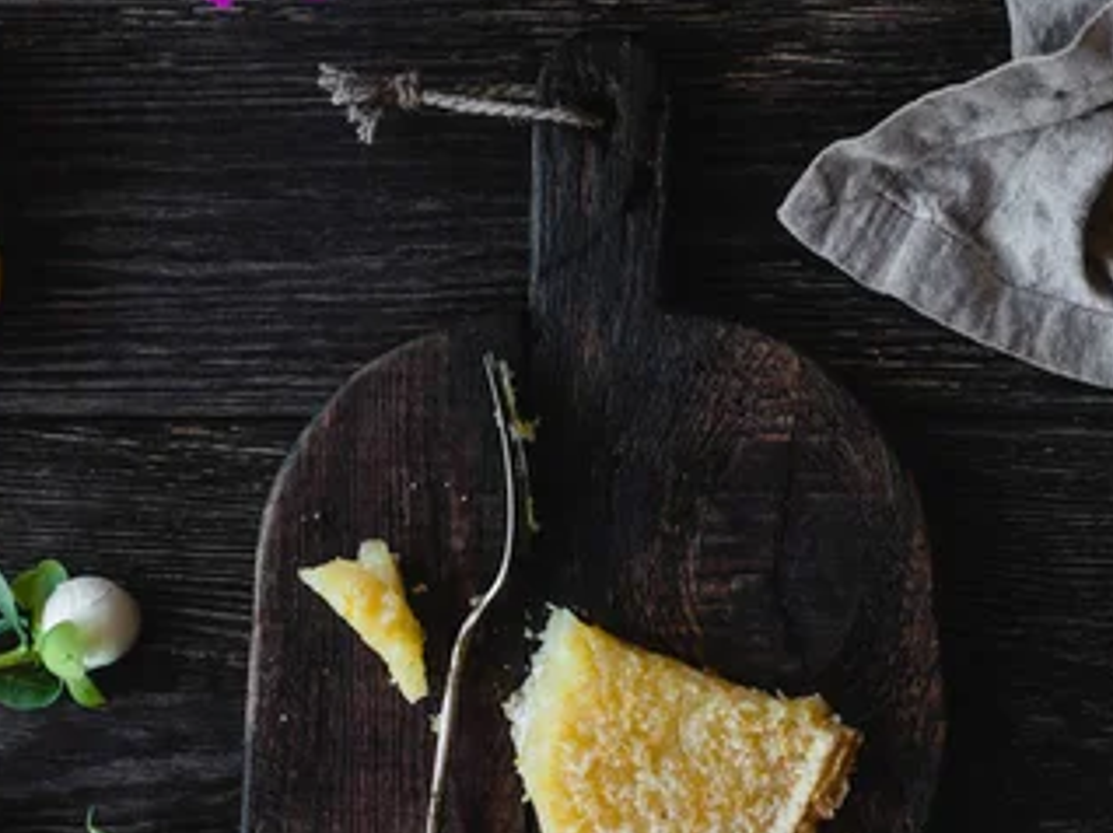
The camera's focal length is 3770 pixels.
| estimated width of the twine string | 0.7 cm |
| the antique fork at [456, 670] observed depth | 103.9 cm |
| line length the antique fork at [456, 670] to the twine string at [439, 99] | 15.7 cm |
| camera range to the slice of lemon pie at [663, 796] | 103.0 cm |
